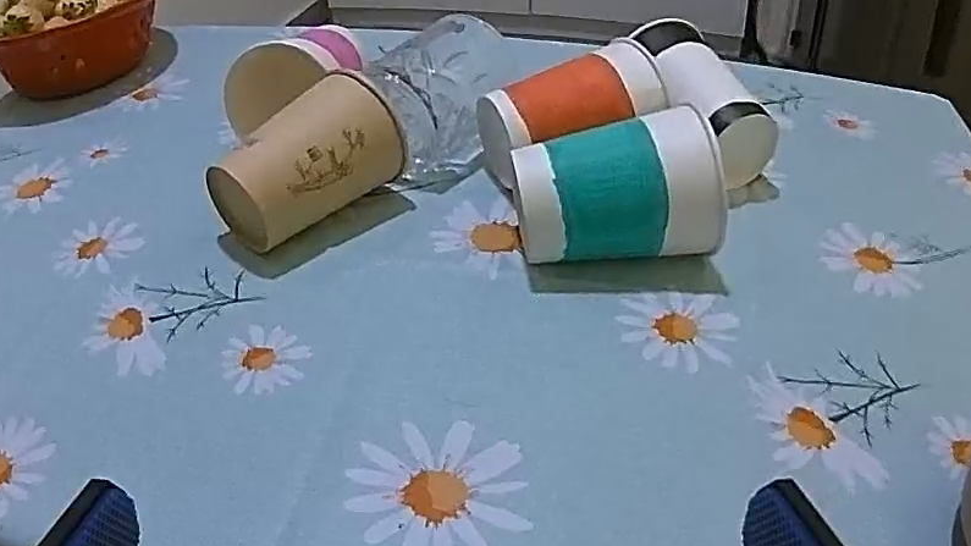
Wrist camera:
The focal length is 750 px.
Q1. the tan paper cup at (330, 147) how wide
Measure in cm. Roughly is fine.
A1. 6 centimetres

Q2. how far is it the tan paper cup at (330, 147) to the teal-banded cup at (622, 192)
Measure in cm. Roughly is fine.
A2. 14 centimetres

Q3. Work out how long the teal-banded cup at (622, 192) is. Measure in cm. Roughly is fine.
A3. 9 centimetres

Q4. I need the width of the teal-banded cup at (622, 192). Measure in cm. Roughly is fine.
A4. 6 centimetres

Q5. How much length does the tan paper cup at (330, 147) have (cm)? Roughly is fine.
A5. 10 centimetres

